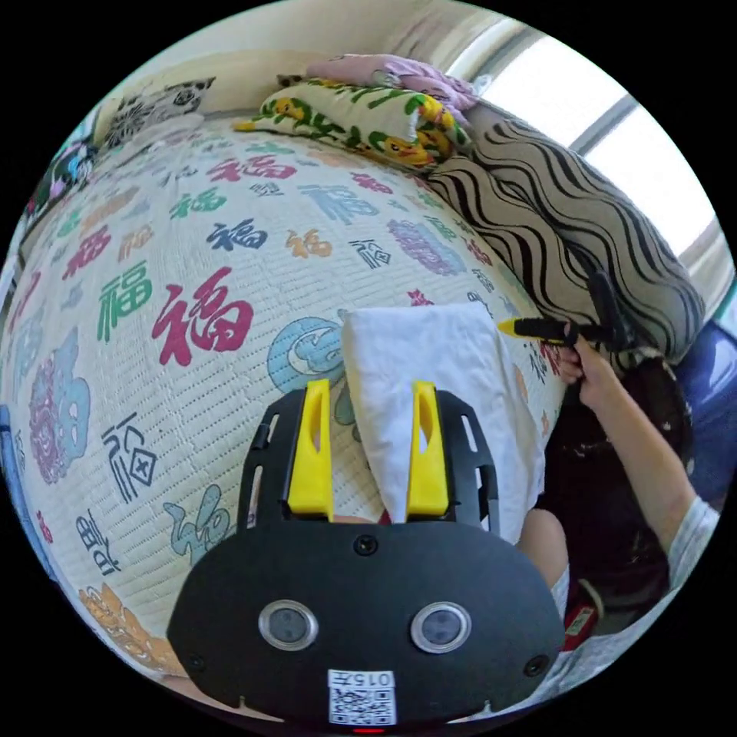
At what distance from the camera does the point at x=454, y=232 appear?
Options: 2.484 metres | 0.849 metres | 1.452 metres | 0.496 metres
0.496 metres

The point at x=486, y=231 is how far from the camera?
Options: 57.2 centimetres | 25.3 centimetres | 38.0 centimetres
57.2 centimetres

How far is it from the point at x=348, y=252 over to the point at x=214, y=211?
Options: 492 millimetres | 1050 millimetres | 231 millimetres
231 millimetres

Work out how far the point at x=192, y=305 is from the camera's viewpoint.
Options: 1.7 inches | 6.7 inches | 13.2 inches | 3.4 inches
6.7 inches

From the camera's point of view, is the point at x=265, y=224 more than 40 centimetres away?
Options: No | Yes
No

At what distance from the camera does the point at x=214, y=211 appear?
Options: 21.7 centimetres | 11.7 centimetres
21.7 centimetres

